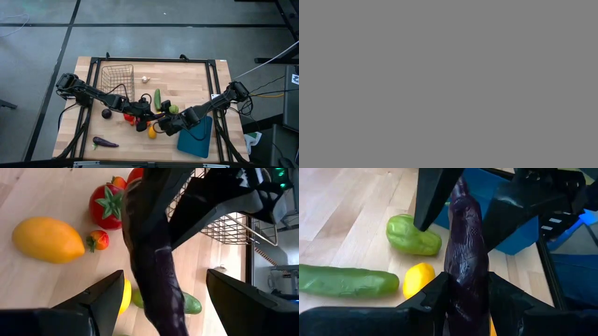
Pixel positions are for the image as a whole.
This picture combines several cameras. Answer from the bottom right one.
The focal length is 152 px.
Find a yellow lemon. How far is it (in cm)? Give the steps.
Position in the image: (417, 277)
Edge pixels: (402, 289), (431, 265)
Size in pixels = sqrt((431 - 402)^2 + (289 - 265)^2) = 38 px
Physical size: about 5.6 cm
Distance = focal length * physical size / size in pixels = 152 * 5.6 / 38 = 22.4 cm
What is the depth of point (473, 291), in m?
0.092
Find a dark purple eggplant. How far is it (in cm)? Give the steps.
Position in the image: (465, 247)
Edge pixels: (445, 256), (487, 256)
Size in pixels = 487 - 445 = 42 px
Physical size: about 2.9 cm
Distance = focal length * physical size / size in pixels = 152 * 2.9 / 42 = 10.5 cm
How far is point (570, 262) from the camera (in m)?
0.562
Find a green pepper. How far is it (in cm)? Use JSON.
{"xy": [411, 236], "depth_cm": 25.6}
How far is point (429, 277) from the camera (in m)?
0.228
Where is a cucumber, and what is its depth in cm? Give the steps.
Position in the image: (346, 280)
Edge pixels: (347, 297), (349, 267)
Size in pixels = sqrt((349 - 347)^2 + (297 - 267)^2) = 30 px
Physical size: about 4.2 cm
Distance = focal length * physical size / size in pixels = 152 * 4.2 / 30 = 21.3 cm
